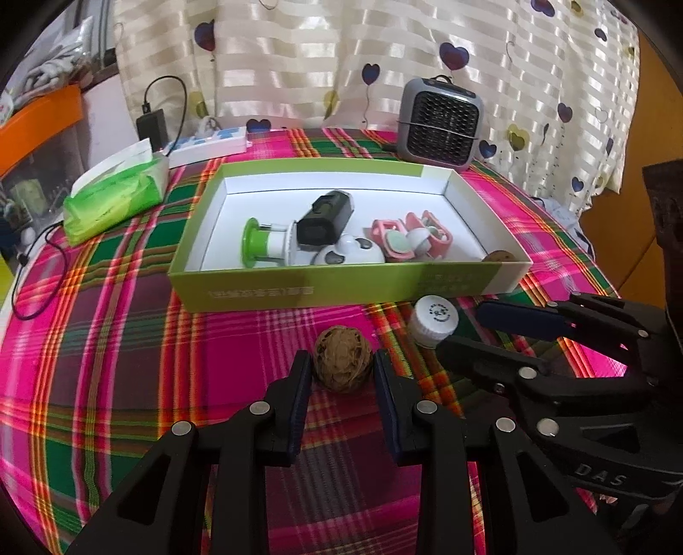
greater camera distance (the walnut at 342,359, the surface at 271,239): The surface at 271,239.
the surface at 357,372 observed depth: 108 mm.
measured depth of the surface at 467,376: 109 mm.
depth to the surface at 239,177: 223 mm.
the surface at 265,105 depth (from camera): 363 mm.
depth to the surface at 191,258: 149 mm.
